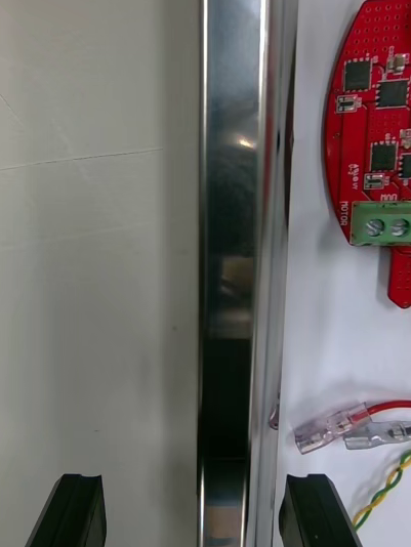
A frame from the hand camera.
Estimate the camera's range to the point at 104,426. 0.118m
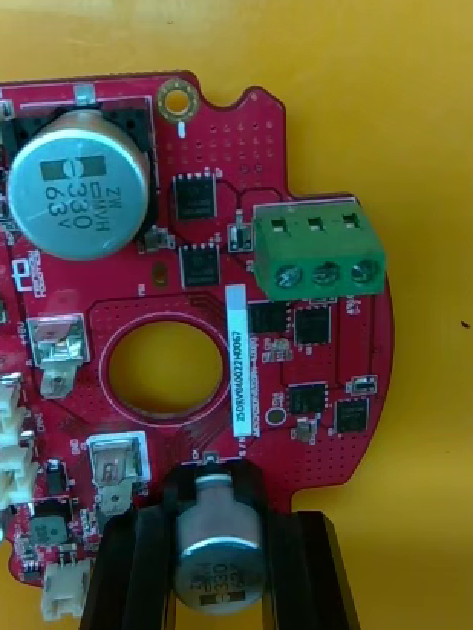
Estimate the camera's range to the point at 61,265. 0.096m
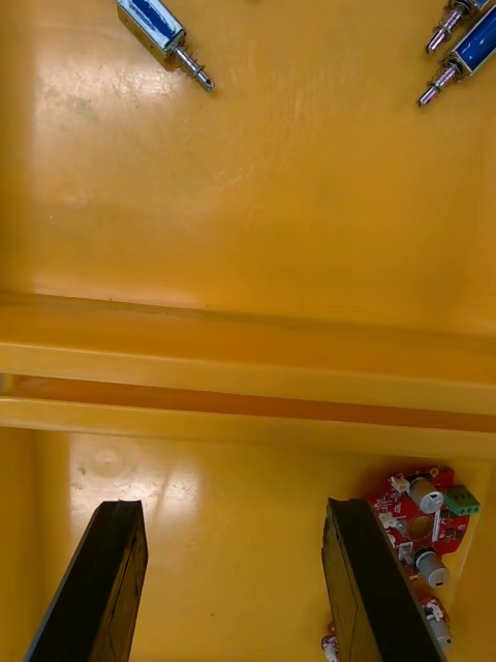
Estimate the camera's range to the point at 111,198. 0.216m
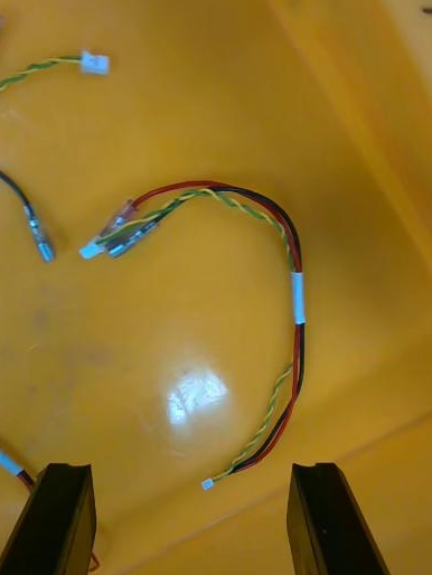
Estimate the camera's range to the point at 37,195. 0.154m
